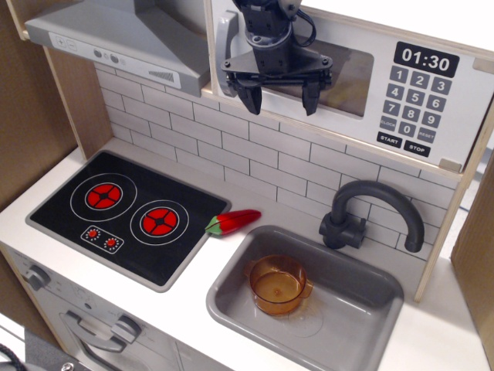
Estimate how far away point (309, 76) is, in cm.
43.5
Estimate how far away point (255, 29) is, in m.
0.38
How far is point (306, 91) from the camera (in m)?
0.44
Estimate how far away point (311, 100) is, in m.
0.45
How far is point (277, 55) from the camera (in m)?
0.41
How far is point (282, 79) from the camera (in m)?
0.45
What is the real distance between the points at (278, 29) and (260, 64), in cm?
4.8
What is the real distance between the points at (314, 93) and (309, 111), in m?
0.03
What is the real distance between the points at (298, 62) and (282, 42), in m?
0.05
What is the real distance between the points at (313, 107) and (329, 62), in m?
0.05
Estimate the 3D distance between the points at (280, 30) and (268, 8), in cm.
2.7
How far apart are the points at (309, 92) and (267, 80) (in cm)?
4.2
